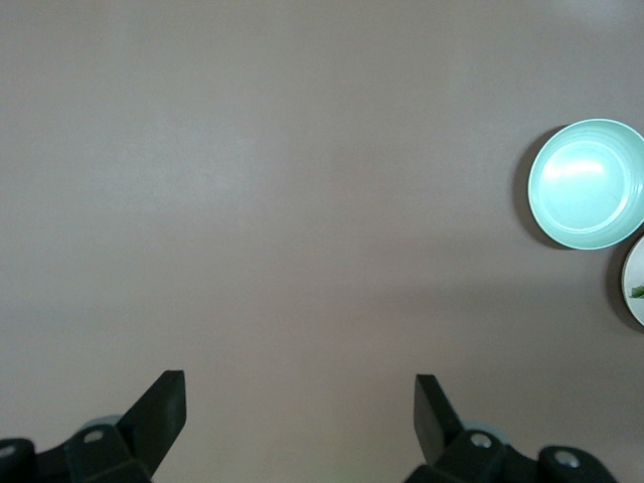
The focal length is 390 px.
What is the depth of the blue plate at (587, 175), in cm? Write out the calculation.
Actual size ≈ 19.7 cm
Edge pixels: (586, 120), (586, 249)
Size in the image = 249 − 120 = 129 px
Distance from the camera = focal length × actual size ÷ size in the image = 390 × 19.7 ÷ 129 = 59.6 cm
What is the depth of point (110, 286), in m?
0.636
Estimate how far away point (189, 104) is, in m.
0.603
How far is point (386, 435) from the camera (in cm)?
66.6
